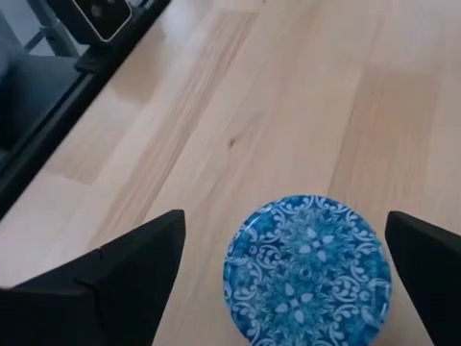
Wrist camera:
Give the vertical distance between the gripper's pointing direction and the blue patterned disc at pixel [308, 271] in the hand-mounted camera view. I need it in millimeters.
19 mm down.

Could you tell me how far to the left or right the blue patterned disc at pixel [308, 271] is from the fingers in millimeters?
7 mm right.

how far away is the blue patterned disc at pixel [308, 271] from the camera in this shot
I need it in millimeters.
114 mm.

